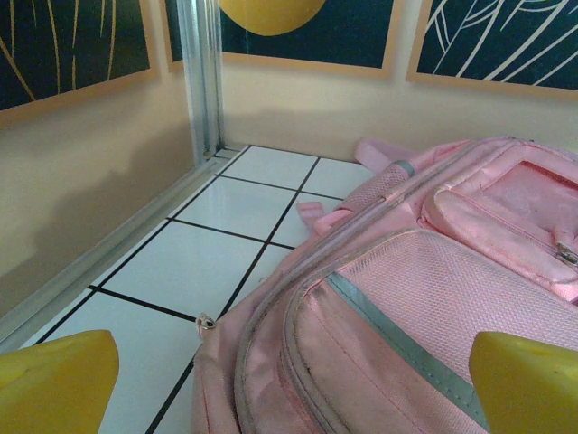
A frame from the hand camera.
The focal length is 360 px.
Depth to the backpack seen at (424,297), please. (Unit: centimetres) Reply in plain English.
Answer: The range from the camera to the backpack seen at (424,297) is 19 centimetres.
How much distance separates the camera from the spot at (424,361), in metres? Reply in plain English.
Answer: The estimated depth of the spot at (424,361) from the camera is 0.16 metres.
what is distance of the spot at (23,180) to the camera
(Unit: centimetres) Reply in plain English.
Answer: The camera sees the spot at (23,180) at a depth of 29 centimetres.
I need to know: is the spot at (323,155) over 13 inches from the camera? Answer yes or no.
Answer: Yes.
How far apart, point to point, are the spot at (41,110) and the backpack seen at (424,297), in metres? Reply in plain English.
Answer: A straight line from the spot at (41,110) to the backpack seen at (424,297) would be 0.33 metres long.
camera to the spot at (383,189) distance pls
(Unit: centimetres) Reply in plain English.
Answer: The spot at (383,189) is at a depth of 30 centimetres.
